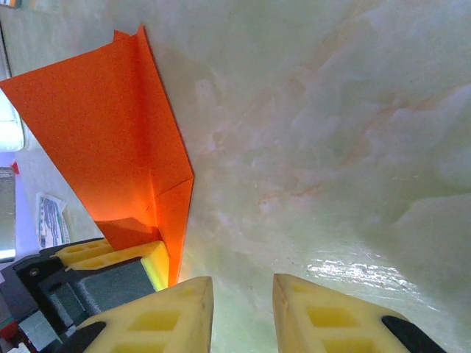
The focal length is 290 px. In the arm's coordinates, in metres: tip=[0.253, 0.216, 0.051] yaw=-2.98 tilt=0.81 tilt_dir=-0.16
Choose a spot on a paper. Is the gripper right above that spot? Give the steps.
Paper: at (111, 132)
Spot straight below the gripper: (309, 248)
Error right in the picture ≈ -0.119 m
Error up in the picture ≈ 0.049 m
Picture right, in the arm's axes = (cos(yaw), sin(yaw)) = (cos(-2.98), sin(-2.98)) = (-0.987, -0.161)
Picture up, in the arm's axes = (-sin(yaw), cos(yaw)) = (0.161, -0.987)
Move = error right · picture right + error up · picture up = -0.119 · (-0.987, -0.161) + 0.049 · (0.161, -0.987) = (0.125, -0.029) m
New position = tip + move = (0.253, 0.216) + (0.125, -0.029) = (0.378, 0.187) m
Distance to move = √(0.125² + (-0.029)²) = 0.128 m
Lined up (within 0.02 m)? 0.128 ≥ 0.02, so no
